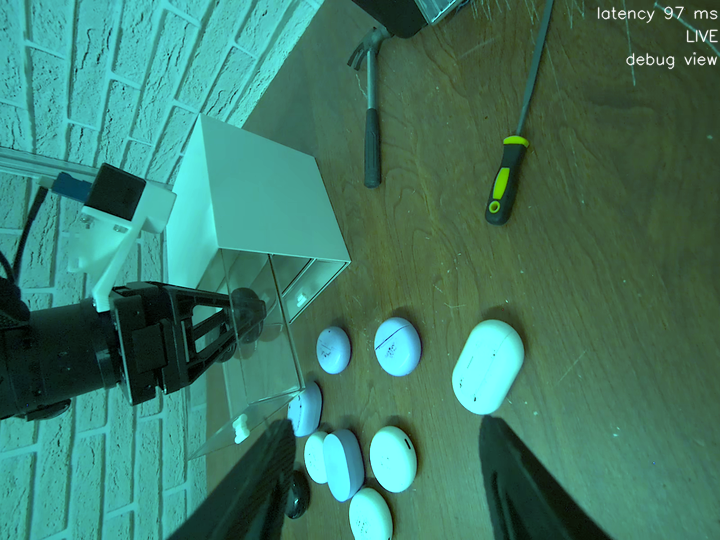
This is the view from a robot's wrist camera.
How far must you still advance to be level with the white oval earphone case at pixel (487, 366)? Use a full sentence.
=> In the pointing direction, the distance still to close between the jaws and the white oval earphone case at pixel (487, 366) is 3.8in.
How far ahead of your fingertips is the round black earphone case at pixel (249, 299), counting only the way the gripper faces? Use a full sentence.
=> The forward distance from the fingertips along the gripper's axis to the round black earphone case at pixel (249, 299) is 6.5in.
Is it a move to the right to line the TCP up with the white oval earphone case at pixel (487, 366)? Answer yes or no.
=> Yes
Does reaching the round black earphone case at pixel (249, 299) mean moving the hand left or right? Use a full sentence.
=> Relative to the gripper, the round black earphone case at pixel (249, 299) is on the left.
